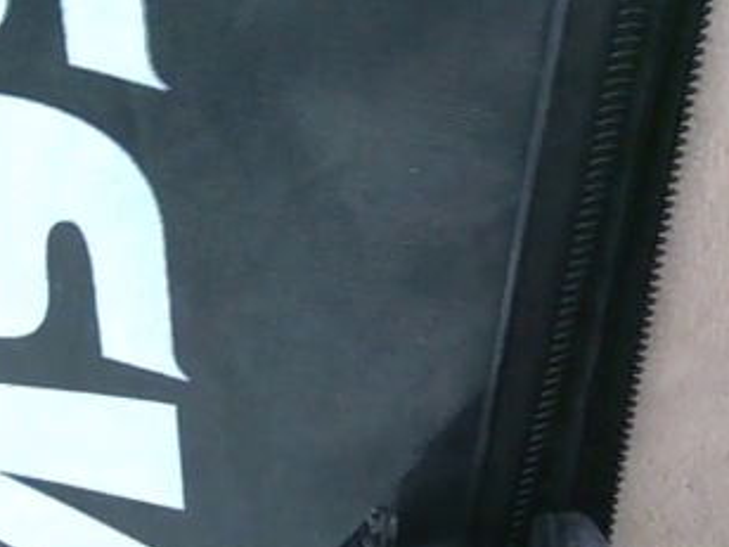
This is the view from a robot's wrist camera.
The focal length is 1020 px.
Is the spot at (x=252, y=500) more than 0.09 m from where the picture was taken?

Yes.

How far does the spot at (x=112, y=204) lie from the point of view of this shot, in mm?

154 mm.

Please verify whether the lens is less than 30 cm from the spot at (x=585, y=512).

Yes.

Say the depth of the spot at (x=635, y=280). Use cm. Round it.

13 cm.

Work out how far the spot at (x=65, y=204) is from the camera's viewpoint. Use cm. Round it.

16 cm.

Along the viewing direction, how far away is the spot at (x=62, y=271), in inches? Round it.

6 in.

